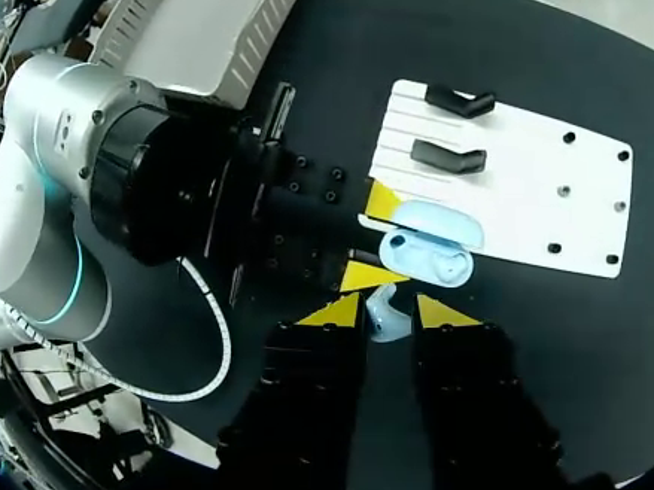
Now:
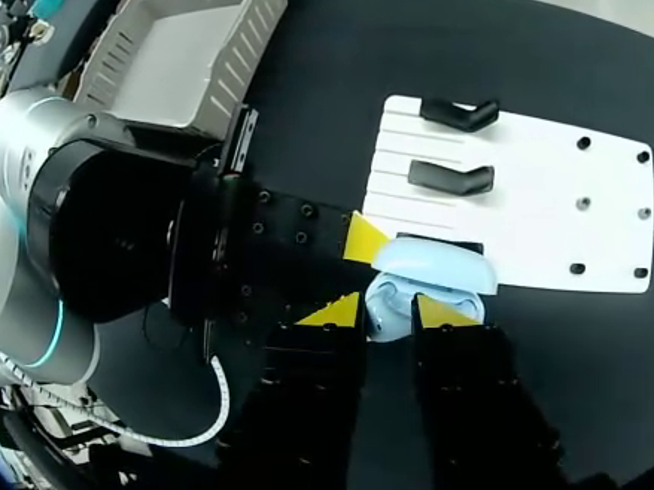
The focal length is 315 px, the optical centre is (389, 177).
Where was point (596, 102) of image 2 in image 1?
[585, 101]
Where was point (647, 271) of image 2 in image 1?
[618, 259]
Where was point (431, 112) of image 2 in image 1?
[434, 97]
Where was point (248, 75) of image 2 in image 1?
[265, 50]
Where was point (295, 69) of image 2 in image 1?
[311, 47]
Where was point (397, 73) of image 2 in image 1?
[404, 59]
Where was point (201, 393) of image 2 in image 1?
[202, 351]
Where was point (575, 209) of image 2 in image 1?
[557, 195]
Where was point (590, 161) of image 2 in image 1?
[574, 154]
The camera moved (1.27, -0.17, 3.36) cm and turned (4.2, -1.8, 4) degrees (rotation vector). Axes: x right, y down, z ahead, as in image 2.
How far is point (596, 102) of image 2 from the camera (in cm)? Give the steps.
In image 1: (585, 101)
Lens distortion: too large to triangulate
Depth by eye ≈ 28.6 cm
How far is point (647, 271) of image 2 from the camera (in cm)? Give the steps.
In image 1: (618, 259)
Lens distortion: too large to triangulate
Depth by eye ≈ 21.9 cm
